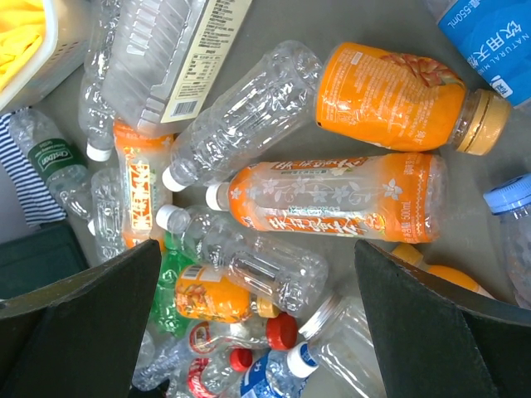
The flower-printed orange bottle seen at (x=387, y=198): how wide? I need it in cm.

5.9cm

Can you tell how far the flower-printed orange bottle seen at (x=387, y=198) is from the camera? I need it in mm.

The flower-printed orange bottle seen at (x=387, y=198) sits about 219mm away.

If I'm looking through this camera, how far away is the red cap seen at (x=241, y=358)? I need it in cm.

Somewhere near 41.9cm.

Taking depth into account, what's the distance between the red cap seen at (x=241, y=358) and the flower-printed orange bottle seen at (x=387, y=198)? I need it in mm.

That's roughly 309mm.

